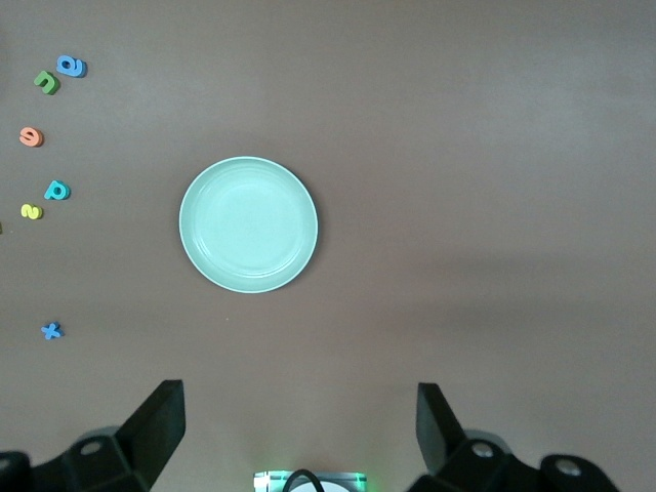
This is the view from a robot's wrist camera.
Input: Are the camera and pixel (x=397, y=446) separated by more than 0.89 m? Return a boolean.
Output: False
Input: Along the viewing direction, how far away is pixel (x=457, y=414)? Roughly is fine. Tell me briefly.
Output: I'd estimate 0.67 m.
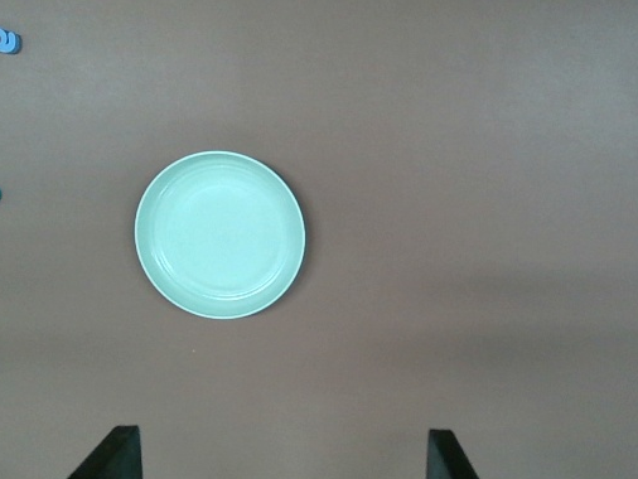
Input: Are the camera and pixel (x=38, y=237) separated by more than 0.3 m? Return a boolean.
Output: True
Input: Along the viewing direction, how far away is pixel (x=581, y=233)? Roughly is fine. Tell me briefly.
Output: I'd estimate 0.60 m.
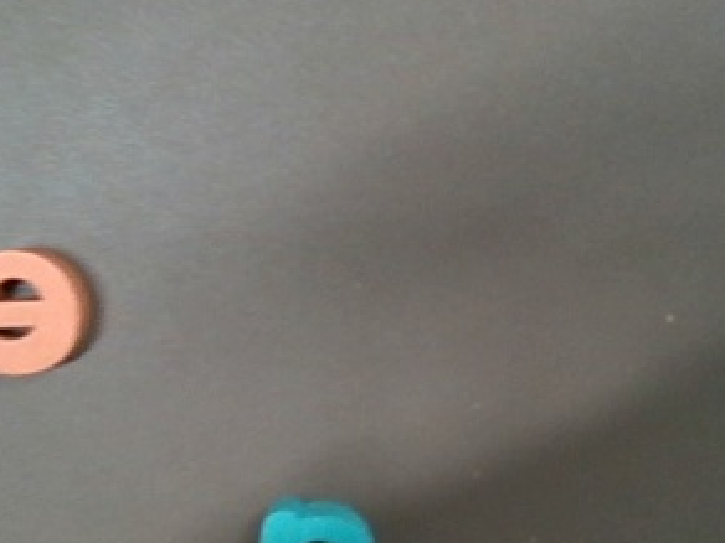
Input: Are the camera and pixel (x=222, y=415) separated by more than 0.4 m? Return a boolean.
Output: False
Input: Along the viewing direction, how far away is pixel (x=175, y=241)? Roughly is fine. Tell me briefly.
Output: I'd estimate 0.20 m.
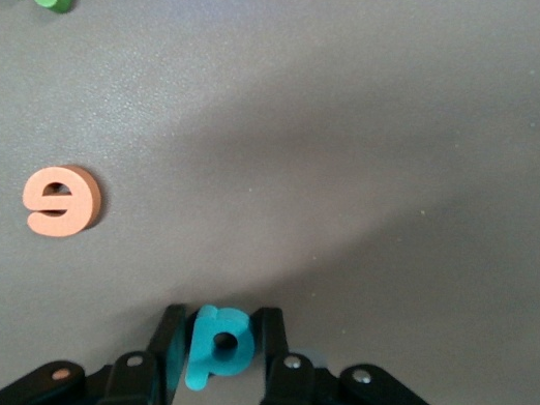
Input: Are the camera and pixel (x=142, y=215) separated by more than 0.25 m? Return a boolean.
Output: False
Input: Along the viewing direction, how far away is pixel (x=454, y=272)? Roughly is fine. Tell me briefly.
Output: I'd estimate 0.16 m.
